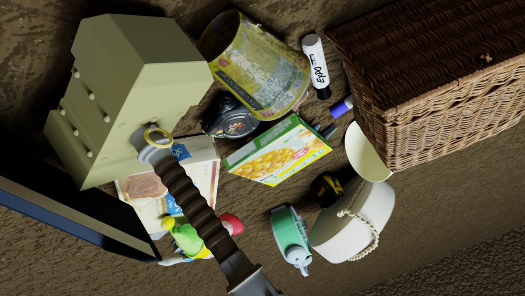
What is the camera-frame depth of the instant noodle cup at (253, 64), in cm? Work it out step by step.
Opposite edges: (202, 34), (300, 99)
Actual size across the line of sight ~ 13.5 cm
Size in pixels = sqrt((300 - 202)**2 + (99 - 34)**2) = 118 px
Focal length ~ 380 px
Distance from the camera = focal length * actual size / size in pixels = 380 * 13.5 / 118 = 43.5 cm
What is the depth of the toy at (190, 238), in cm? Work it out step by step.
Opposite edges: (162, 228), (242, 224)
Actual size across the line of sight ~ 14.3 cm
Size in pixels = sqrt((242 - 162)**2 + (228 - 224)**2) = 80 px
Distance from the camera = focal length * actual size / size in pixels = 380 * 14.3 / 80 = 67.9 cm
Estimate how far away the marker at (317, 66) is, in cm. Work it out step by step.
Opposite edges: (309, 34), (324, 100)
Actual size across the line of sight ~ 9.6 cm
Size in pixels = sqrt((324 - 309)**2 + (100 - 34)**2) = 68 px
Distance from the camera = focal length * actual size / size in pixels = 380 * 9.6 / 68 = 53.6 cm
